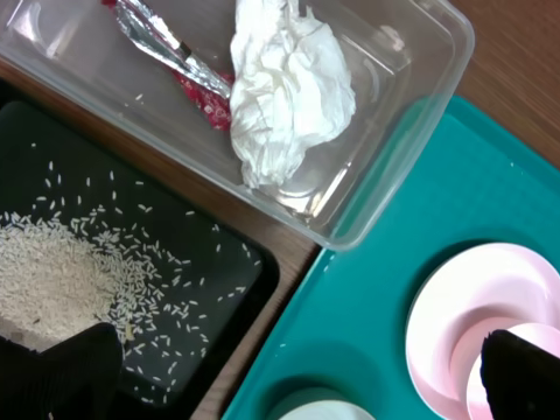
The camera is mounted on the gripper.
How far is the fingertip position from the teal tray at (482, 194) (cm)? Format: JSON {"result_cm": 34.6}
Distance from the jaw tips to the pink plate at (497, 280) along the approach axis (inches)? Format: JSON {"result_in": 9.6}
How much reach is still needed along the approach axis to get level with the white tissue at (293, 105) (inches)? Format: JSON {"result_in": 9.1}
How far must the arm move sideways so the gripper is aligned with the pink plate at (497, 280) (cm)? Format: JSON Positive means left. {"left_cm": -19.8}
